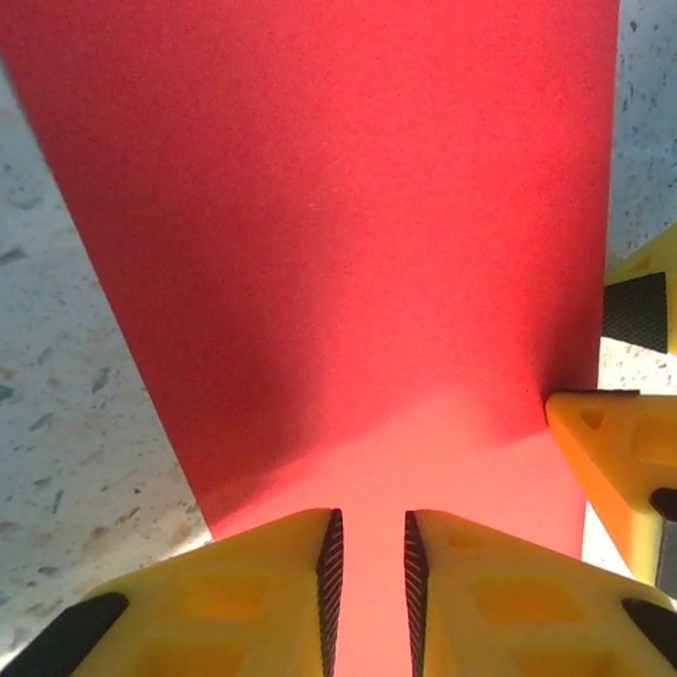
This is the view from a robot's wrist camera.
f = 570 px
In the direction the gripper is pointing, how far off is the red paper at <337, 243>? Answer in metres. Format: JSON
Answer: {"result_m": 0.021}
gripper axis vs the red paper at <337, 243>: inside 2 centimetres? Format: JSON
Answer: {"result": false}
